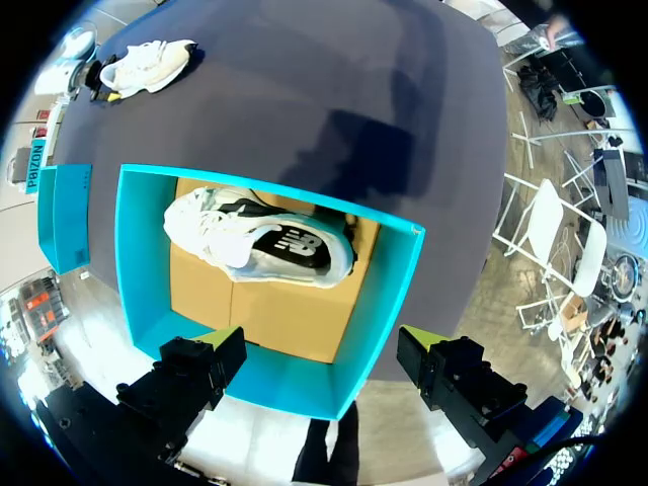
closer to camera (pixel column 408, row 323 vs pixel column 385, row 220) ... Pixel column 385, row 220.
pixel column 376, row 256 distance from viewpoint ... 0.308 m.
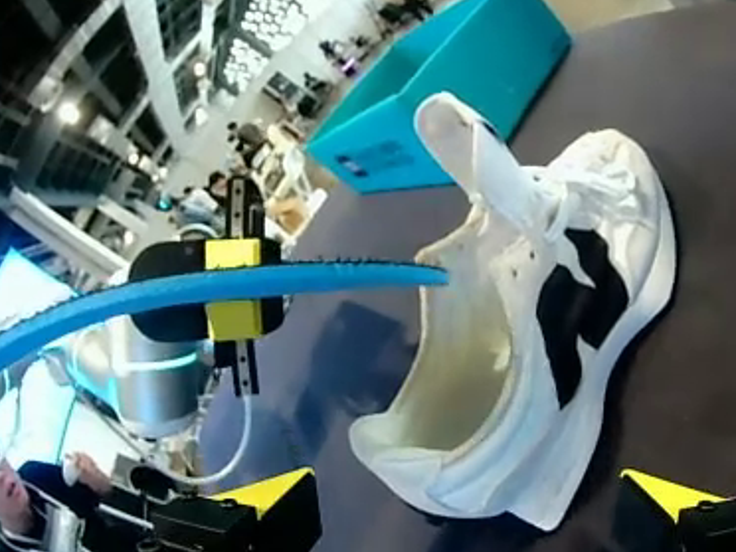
closer to camera (pixel column 529, row 454 vs pixel column 341, row 404) ... Pixel column 529, row 454.
pixel column 408, row 331 distance from viewpoint ... 0.416 m.
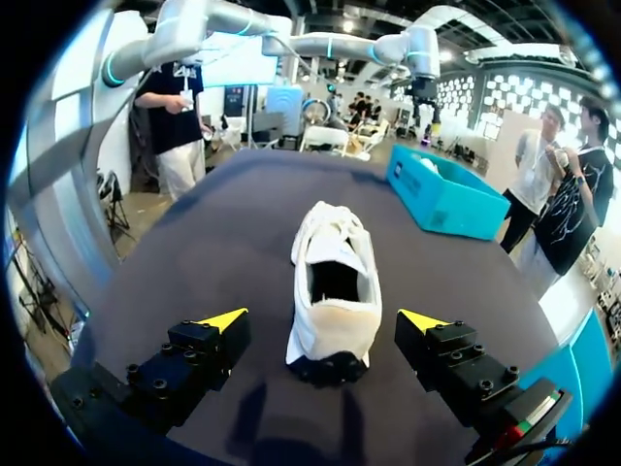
closer to camera (pixel column 485, row 184 vs pixel column 464, row 277) ... Pixel column 464, row 277.
pixel column 489, row 326 distance from viewpoint ... 0.249 m.
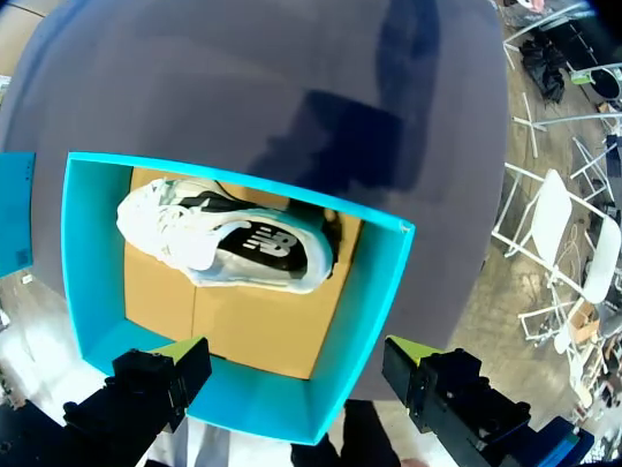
closer to camera (pixel column 268, row 272 vs pixel column 401, row 434) ... Pixel column 268, row 272.
pixel column 153, row 313 distance from viewpoint ... 0.334 m.
